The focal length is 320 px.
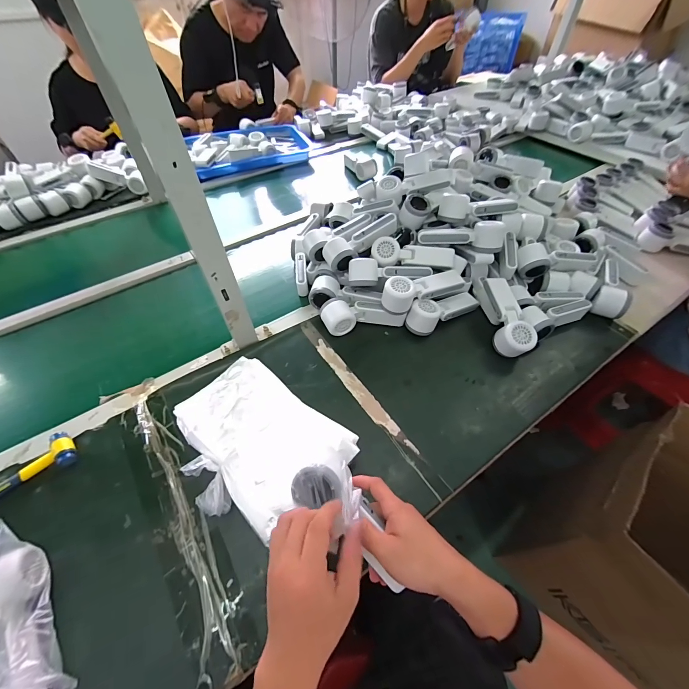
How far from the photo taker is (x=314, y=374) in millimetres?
578

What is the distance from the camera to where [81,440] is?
50.9 centimetres

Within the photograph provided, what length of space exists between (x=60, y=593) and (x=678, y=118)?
1841mm

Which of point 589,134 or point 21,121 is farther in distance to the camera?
point 21,121

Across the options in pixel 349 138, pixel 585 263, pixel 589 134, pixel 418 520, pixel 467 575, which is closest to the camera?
pixel 467 575

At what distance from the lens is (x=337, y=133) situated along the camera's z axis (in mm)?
1290

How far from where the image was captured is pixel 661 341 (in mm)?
858

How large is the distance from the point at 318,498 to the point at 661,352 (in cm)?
104.1

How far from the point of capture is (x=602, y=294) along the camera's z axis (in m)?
0.645

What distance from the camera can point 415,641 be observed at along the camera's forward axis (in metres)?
0.468

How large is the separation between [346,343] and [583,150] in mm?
1133

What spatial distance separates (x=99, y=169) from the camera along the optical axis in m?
0.957

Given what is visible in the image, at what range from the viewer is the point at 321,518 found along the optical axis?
0.298 metres

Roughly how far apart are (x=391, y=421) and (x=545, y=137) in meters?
1.282

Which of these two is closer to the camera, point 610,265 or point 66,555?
point 66,555

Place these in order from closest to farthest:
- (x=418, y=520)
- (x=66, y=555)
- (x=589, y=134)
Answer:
(x=418, y=520)
(x=66, y=555)
(x=589, y=134)

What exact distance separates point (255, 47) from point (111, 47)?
4.881ft

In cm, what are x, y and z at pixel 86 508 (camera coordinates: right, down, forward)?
(-36.3, 23.1, 44.9)

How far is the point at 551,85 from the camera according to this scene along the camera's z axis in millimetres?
1278

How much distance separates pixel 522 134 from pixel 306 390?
52.41 inches

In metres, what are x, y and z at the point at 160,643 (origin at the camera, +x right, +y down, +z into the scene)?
(-0.210, 0.342, 0.365)

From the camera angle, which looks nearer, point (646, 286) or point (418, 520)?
point (418, 520)

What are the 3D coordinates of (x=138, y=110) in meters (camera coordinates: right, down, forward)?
(-0.201, -0.229, 0.313)
